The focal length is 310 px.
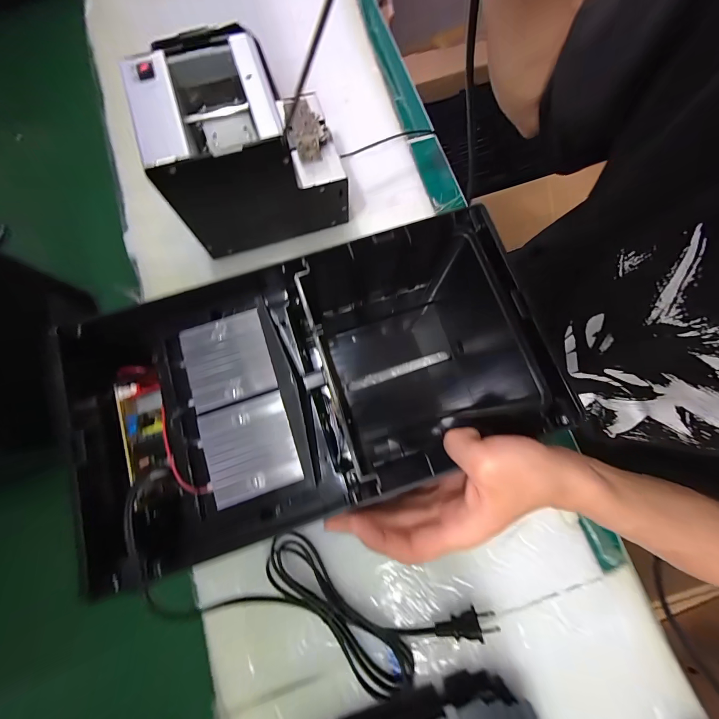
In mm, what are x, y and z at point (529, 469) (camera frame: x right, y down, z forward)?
(103, 67, 188)

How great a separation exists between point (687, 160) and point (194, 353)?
0.36 metres

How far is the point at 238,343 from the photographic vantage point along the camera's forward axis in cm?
24.8

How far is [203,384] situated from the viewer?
241 mm

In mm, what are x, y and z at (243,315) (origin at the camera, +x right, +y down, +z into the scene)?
(-95, -36, 254)

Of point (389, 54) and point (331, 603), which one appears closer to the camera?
point (331, 603)

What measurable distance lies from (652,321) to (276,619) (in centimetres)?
42.4

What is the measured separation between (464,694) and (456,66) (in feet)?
4.21

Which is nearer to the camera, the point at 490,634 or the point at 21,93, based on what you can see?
the point at 490,634

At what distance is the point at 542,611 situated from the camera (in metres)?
0.31

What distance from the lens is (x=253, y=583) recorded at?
10.81 inches

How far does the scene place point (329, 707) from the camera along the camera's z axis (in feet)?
0.94

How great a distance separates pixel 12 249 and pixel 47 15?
0.65 meters

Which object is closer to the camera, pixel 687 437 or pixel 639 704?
pixel 687 437

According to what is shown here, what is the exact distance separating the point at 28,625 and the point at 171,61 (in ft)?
2.22

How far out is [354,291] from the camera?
1.195 ft

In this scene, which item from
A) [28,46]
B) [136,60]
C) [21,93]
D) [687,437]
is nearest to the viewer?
[687,437]

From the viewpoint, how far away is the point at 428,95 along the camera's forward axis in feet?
2.91

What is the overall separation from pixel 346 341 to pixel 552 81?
0.31 metres

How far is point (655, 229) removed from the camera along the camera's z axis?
0.691 feet

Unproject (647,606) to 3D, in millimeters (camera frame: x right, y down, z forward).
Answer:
(290, 248, 311)

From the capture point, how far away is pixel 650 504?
219mm

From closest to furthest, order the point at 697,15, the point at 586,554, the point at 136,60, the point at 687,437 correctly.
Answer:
the point at 697,15 → the point at 687,437 → the point at 136,60 → the point at 586,554
